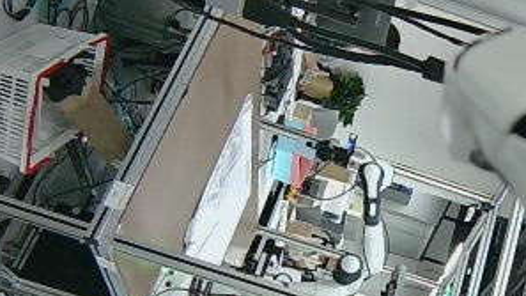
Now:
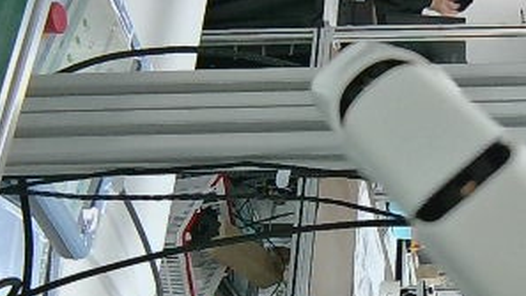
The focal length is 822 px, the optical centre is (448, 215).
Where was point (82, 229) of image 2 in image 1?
out of view
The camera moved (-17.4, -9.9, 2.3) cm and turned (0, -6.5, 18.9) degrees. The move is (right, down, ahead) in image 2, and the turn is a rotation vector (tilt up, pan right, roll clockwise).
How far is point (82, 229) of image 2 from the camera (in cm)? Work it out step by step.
Match in image 1: out of view, so can't triangulate
Estimated depth ≈ 80.3 cm
